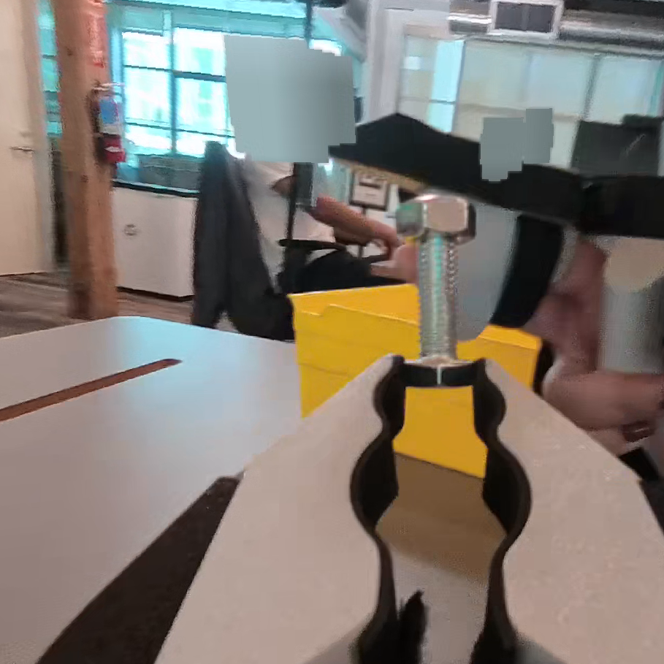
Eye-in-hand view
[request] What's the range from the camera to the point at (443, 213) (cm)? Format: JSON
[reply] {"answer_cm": 13.0}
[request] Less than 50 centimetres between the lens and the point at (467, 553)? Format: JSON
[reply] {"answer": true}
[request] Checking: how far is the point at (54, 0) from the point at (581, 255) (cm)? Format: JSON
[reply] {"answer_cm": 391.6}
